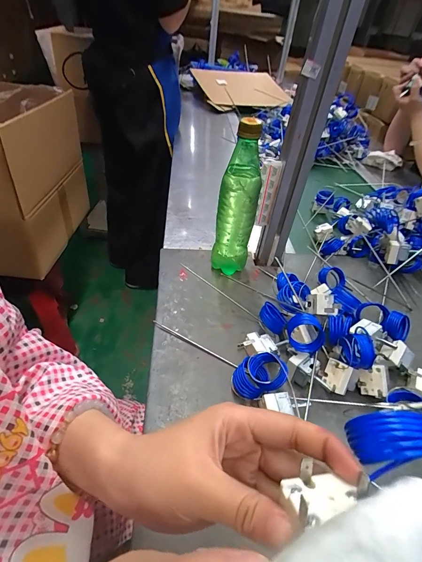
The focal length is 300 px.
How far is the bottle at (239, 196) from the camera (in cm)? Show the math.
Endpoints: (254, 117), (223, 273)
Real size: about 24.6 cm
Size in pixels = sqrt((254 - 223)^2 + (273 - 117)^2) = 159 px
Distance from the camera = focal length * real size / size in pixels = 300 * 24.6 / 159 = 46.4 cm
